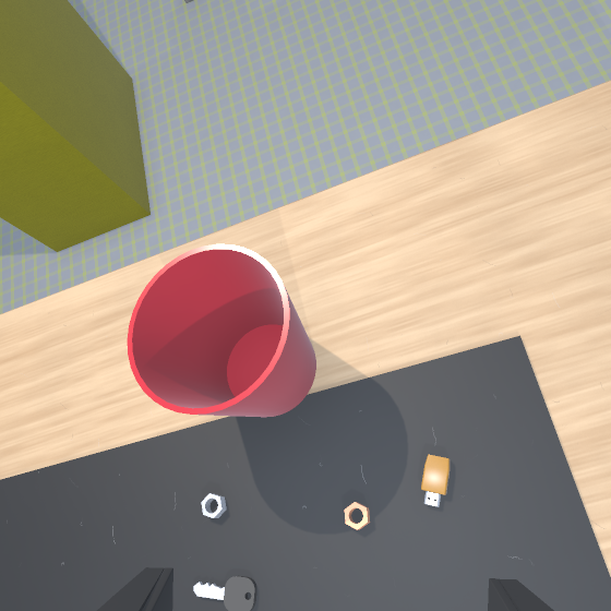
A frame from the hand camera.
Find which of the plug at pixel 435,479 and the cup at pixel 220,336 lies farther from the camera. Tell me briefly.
The cup.
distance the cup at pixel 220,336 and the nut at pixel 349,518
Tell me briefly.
Looks like 5 inches.
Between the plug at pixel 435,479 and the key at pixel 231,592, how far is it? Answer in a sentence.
My estimate is 5 inches.
